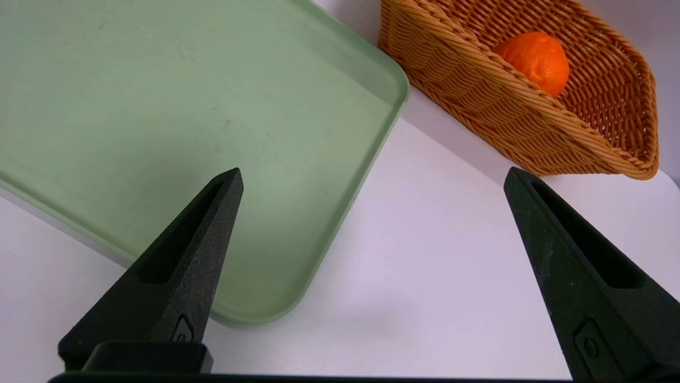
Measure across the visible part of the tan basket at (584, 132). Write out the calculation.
Real size ≈ 23.5 cm
Opposite edges: (420, 89), (654, 89)
Apparent size = 654 - 420 = 234 px
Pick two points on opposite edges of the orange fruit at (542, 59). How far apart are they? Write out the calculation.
Real size ≈ 6.0 cm
Opposite edges: (514, 37), (567, 79)
Apparent size = sqrt((567 - 514)^2 + (79 - 37)^2) = 68 px
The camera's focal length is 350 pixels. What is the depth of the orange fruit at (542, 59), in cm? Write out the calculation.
Depth = focal length * real size / apparent size = 350 * 6.0 / 68 = 30.9 cm
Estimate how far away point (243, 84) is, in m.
0.271
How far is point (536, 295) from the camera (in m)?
0.299
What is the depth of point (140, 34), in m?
0.255
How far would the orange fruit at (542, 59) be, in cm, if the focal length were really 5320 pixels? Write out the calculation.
Depth = focal length * real size / apparent size = 5320 * 6.0 / 68 = 469.4 cm
